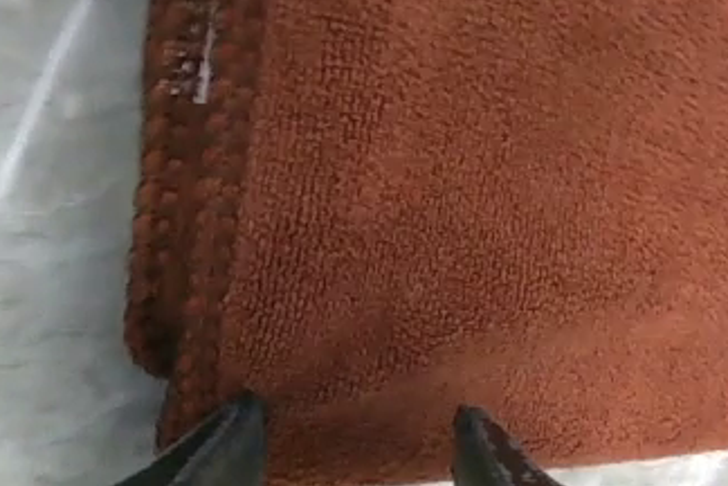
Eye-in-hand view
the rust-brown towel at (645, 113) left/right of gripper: right
